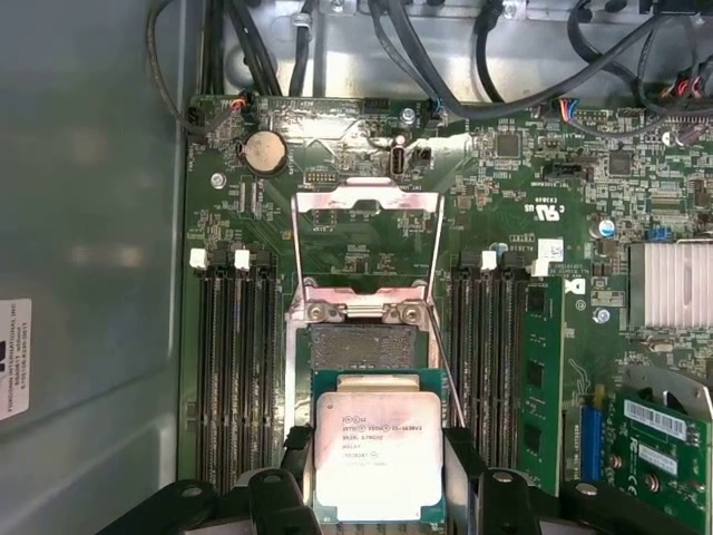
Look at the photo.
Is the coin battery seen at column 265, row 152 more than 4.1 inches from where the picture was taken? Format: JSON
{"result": true}
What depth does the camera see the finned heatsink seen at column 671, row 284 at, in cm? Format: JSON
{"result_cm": 21.4}
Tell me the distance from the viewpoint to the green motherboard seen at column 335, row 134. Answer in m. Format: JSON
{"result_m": 0.223}
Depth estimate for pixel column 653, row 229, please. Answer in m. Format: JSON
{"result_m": 0.223}
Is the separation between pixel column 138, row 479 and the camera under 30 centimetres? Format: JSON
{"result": true}
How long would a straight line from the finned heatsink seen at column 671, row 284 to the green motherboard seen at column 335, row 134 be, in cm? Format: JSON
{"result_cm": 18.1}
